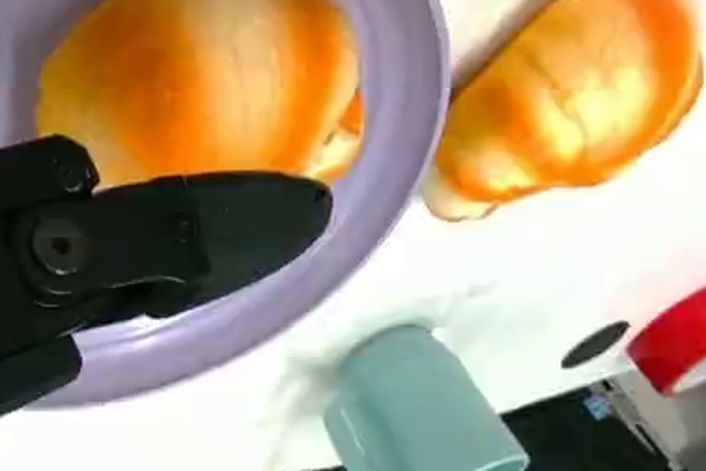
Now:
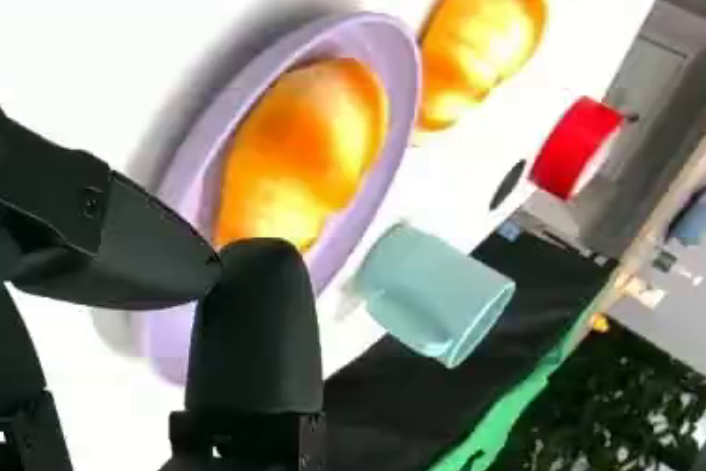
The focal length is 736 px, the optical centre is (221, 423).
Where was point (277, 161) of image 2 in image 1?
[99, 82]
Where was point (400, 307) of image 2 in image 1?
[372, 425]
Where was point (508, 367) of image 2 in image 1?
out of view
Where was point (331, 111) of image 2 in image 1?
[220, 34]
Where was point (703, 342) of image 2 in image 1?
out of view
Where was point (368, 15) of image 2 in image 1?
out of view
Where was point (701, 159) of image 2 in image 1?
out of view
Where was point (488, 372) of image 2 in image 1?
out of view
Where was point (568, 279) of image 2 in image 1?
out of view
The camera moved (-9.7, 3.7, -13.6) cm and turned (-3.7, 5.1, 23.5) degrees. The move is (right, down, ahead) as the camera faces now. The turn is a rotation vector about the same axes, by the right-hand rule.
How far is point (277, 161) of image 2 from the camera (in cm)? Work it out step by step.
Same point in image 1: (99, 82)
Lens distortion: small
Corrected for the turn = (99, 82) rotated by (3.7, -5.1, -23.5) degrees = (-117, 110)
Shift in x = -117 − 277 = -394 px
Pixels from centre = -117 − 221 = -338 px
Depth = (focal length × move right − pixels from centre × move ahead) / shift = (736 × (-9.7) − (-338) × (-13.6)) / (-394) = (-7139.2 − 4596.8) / (-394) = -11736 / (-394) = 29.8 cm
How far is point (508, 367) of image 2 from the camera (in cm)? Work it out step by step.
Same point in image 1: out of view, so can't triangulate
Depth by eye ≈ 106.0 cm
